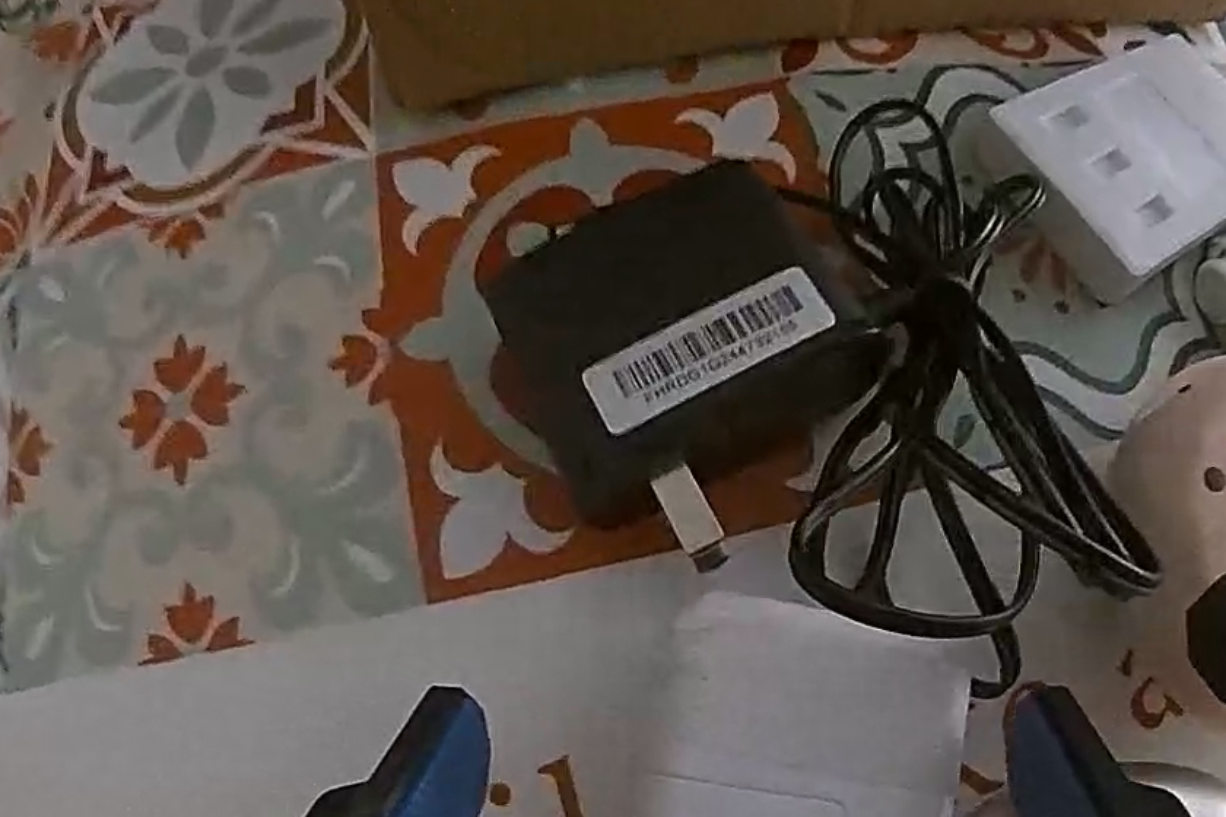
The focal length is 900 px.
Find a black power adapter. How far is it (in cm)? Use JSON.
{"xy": [682, 330], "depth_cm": 13.3}
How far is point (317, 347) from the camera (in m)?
0.158
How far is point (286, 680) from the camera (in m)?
0.137
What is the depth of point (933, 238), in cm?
15.7
